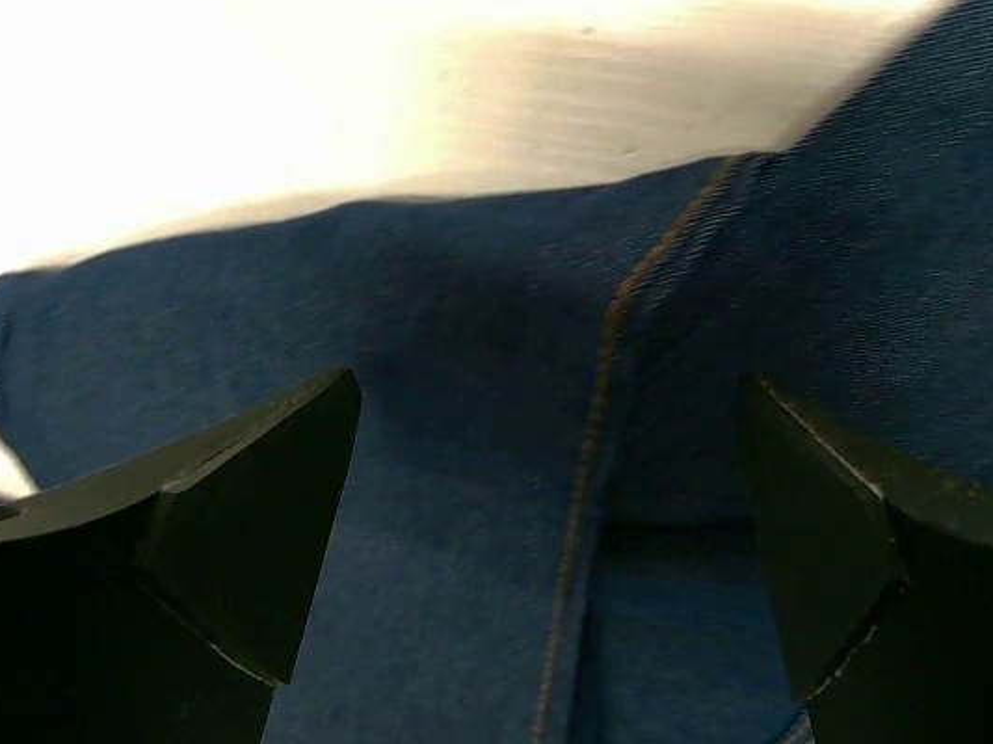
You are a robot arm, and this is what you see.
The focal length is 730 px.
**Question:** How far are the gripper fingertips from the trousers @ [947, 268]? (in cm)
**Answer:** about 9.1 cm

